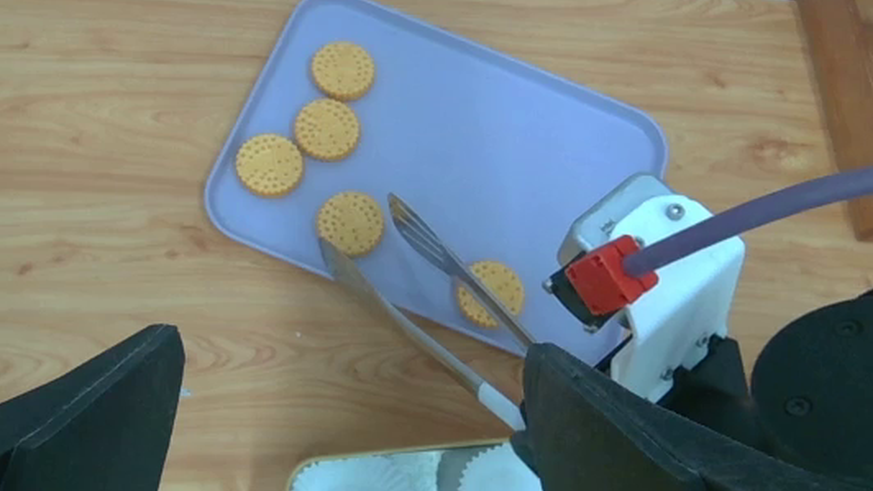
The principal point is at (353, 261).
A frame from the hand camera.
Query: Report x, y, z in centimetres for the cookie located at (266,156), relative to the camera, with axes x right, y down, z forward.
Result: (-6.2, -7.4, 50.4)
